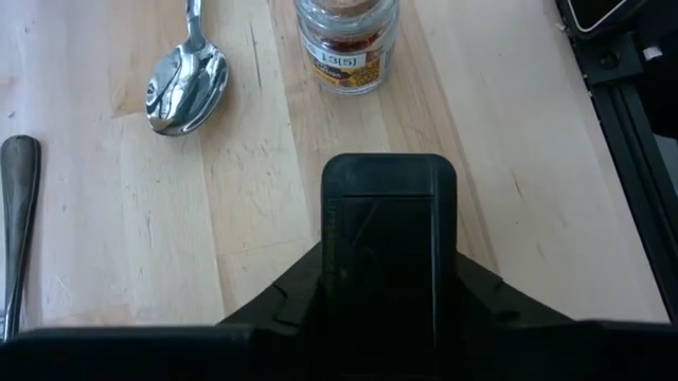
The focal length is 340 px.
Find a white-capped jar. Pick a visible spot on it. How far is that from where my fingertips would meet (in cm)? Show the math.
Where the fingertips would meet: at (373, 253), depth ≈ 11.0 cm
White-capped jar: at (346, 26), depth ≈ 12.0 cm
Ahead = object depth - fingertip depth = 12.0 - 11.0 = 1.0 cm
Right of the fingertips ≈ -0.8 cm
Down from the fingertips ≈ -7.7 cm
Total distance = √(ahead² + right² + down²) = √(1.0² + (-0.8)² + (-7.7)²) = 7.8 cm
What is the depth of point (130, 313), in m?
0.156
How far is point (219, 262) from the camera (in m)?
0.157
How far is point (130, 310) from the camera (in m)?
0.156
